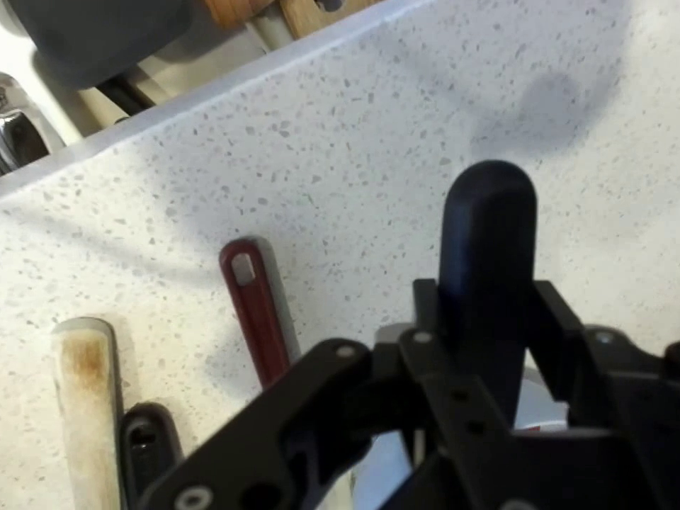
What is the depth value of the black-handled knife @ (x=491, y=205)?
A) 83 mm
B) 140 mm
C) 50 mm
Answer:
B) 140 mm
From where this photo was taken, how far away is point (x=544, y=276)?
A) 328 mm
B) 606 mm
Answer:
A) 328 mm
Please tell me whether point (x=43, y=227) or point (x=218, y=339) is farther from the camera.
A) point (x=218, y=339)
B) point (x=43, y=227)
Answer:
A) point (x=218, y=339)
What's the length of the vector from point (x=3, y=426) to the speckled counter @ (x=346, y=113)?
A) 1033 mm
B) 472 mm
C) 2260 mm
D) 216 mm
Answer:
D) 216 mm
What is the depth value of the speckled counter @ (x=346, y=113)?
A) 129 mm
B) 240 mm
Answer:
B) 240 mm
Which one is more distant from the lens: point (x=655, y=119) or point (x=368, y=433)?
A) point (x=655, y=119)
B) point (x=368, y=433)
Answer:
A) point (x=655, y=119)
